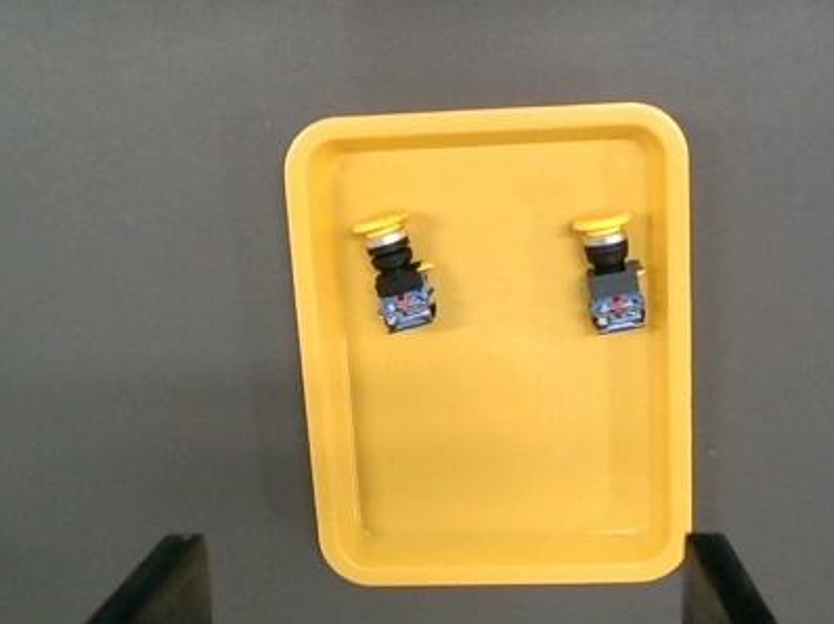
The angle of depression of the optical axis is 75°.
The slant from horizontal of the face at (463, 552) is 58°.
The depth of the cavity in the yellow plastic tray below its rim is 3 cm.
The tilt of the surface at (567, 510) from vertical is 90°.
